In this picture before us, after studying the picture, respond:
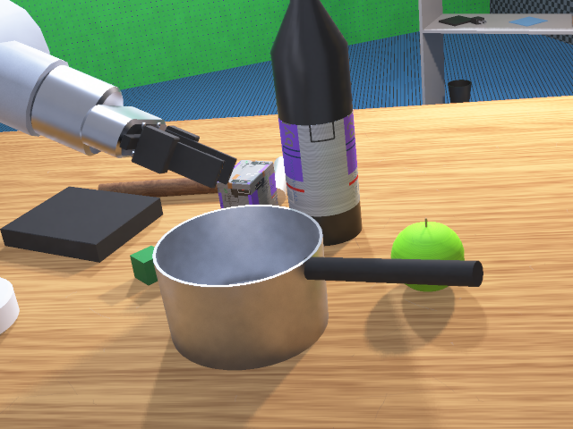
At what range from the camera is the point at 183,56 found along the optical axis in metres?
4.449

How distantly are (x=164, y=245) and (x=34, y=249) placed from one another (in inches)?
11.66

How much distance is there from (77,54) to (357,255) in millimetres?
3620

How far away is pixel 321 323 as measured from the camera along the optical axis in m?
0.817

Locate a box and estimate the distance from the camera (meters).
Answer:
[82,223], 1.059 meters

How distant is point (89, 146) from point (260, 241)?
1.066 ft

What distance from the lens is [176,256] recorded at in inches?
34.10

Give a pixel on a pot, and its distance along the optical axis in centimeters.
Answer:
[272,303], 75.6 centimeters

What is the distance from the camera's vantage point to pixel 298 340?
78.9cm

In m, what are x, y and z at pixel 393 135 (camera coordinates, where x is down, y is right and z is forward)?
(-0.125, 0.169, 1.291)

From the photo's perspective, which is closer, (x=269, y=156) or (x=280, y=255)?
(x=280, y=255)

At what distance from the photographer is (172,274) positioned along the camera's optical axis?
860mm

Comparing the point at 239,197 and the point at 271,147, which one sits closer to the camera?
the point at 239,197

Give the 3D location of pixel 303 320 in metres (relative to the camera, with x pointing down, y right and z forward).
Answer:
(0.102, 0.016, 0.785)

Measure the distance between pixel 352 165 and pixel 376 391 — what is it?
0.317 m

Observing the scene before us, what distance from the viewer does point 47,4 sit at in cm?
412.8

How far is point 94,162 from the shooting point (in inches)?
52.41

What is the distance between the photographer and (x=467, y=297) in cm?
85.3

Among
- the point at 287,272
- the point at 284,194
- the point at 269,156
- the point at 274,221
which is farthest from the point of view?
the point at 269,156
